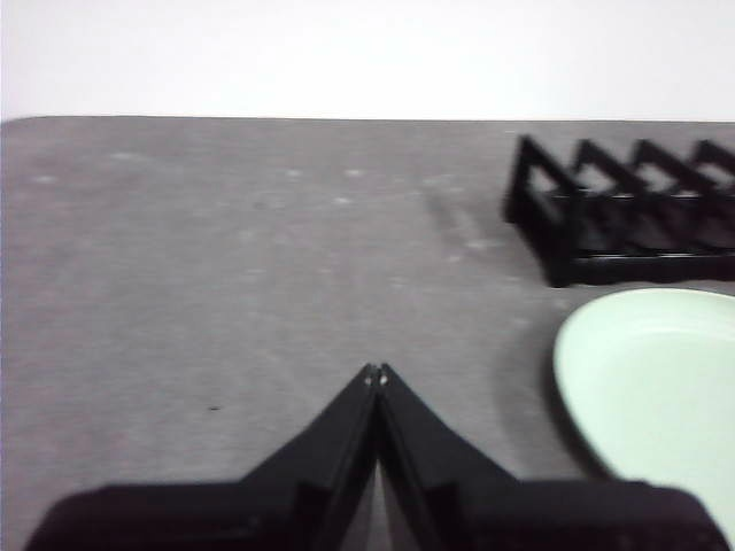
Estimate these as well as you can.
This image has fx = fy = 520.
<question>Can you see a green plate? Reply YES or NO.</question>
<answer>YES</answer>
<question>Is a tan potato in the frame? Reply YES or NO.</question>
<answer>NO</answer>
